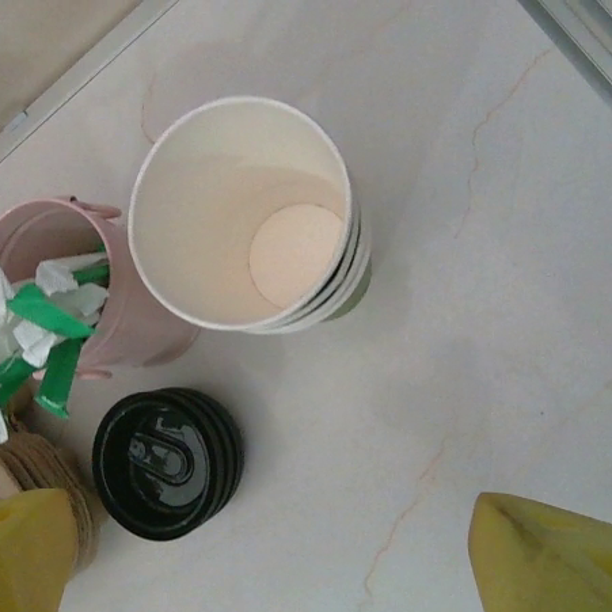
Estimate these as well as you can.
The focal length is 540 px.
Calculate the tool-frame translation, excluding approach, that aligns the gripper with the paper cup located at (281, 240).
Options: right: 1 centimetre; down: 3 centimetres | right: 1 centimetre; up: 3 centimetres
right: 1 centimetre; down: 3 centimetres
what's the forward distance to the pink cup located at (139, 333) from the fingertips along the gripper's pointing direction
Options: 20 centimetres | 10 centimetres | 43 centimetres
20 centimetres
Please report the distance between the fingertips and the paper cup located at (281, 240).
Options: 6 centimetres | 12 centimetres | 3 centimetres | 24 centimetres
24 centimetres
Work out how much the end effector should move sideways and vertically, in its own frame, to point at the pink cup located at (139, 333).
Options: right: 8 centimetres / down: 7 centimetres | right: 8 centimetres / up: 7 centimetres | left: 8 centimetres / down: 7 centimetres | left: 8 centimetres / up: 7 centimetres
left: 8 centimetres / down: 7 centimetres
